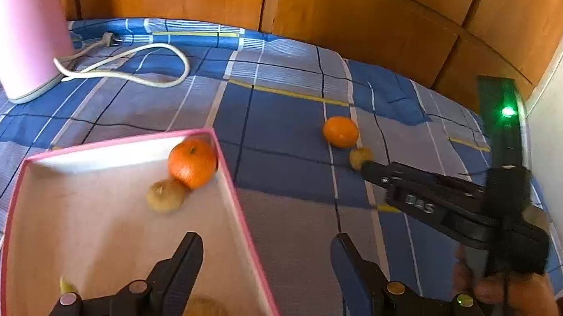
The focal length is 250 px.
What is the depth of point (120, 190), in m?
0.187
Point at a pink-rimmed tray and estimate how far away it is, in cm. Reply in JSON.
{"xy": [213, 240], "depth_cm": 17.8}
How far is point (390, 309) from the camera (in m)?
0.066
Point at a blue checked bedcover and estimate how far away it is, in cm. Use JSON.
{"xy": [289, 113], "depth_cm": 29.4}
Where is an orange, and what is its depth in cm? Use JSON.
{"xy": [191, 161], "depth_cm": 18.5}
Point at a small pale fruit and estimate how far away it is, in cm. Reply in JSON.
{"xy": [165, 195], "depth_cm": 17.4}
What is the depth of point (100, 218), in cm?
16.8
